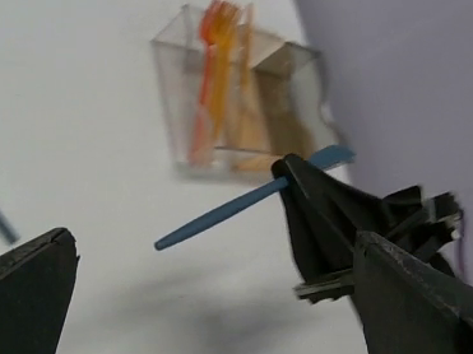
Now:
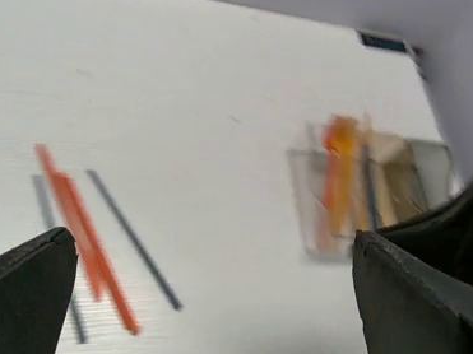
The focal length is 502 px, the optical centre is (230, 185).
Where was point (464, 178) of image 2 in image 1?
[324, 96]
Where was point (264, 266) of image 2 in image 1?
[127, 184]
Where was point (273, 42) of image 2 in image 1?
out of view
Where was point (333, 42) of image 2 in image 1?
out of view
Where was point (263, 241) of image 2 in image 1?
[124, 152]
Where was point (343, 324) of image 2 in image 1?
[218, 251]
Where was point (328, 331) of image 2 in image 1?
[202, 261]
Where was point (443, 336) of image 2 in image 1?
on the gripper
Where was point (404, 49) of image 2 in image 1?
out of view
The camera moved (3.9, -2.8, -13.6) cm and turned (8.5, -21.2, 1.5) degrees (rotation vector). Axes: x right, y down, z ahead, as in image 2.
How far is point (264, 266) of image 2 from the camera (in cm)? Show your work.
In image 1: (127, 184)
Lens distortion: small
Corrected for the turn = (127, 184) rotated by (-8.5, 21.2, -1.5) degrees = (316, 260)
Disparity in x = 316 - 264 = 52 px
Pixels from centre = 316 - 230 = 86 px
Depth = (focal length * move right - pixels from centre * move ahead) / disparity = (502 * 3.9 - 86 * (-13.6)) / 52 = (1957.8 - (-1169.6)) / 52 = 3127.4 / 52 = 60.1 cm
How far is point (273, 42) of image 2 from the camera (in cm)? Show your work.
In image 1: out of view, so can't triangulate
Depth by eye ~ 79.1 cm
